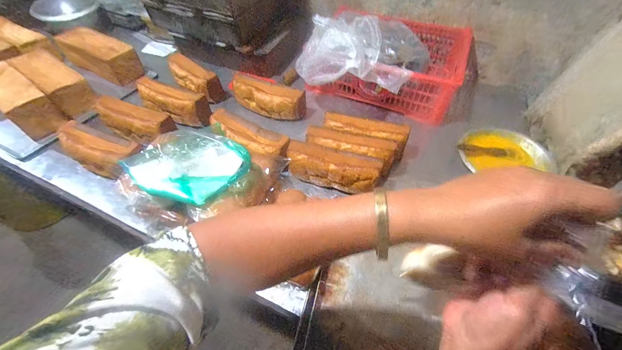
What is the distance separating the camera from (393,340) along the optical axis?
1.410ft

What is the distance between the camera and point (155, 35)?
3.464 ft

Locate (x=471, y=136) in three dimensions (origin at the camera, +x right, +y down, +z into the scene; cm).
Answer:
(43.4, -10.3, 71.5)

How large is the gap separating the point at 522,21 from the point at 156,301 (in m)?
1.075

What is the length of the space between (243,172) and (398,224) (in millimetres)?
368

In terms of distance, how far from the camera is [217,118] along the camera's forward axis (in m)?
0.647

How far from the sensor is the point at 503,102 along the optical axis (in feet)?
2.513

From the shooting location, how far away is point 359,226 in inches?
8.31

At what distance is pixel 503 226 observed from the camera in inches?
7.23

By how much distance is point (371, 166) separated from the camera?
21.83 inches

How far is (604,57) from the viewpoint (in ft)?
1.755

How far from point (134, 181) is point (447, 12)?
3.192 feet

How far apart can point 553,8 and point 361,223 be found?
94.6cm

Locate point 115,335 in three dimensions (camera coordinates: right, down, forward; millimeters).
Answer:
(-117, 96, 158)

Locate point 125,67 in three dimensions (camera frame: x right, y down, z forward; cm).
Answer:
(-56.0, -32.3, 79.8)

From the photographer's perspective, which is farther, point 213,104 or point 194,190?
point 213,104

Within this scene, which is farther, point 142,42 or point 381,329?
point 142,42

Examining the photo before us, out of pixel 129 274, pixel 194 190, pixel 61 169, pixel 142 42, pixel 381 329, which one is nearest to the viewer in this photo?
pixel 129 274

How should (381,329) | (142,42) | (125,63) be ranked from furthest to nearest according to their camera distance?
(142,42), (125,63), (381,329)

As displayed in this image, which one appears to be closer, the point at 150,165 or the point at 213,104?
the point at 150,165

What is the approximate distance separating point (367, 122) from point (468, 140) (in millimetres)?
290

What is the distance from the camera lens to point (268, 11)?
2.708 feet

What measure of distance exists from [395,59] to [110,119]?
0.800m
